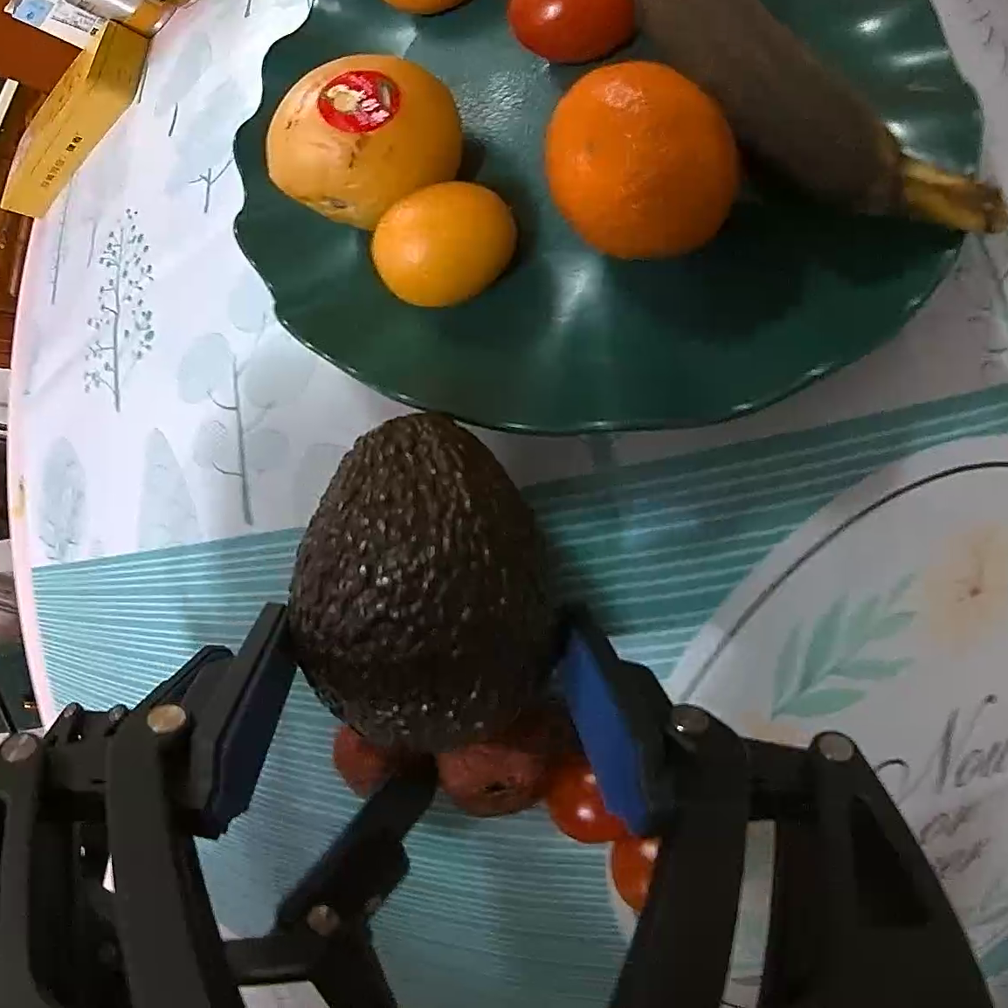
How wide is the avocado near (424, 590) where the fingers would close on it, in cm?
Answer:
5.2 centimeters.
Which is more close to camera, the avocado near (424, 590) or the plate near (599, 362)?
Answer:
The avocado.
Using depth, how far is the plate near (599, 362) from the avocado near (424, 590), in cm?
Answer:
6.3 centimeters.
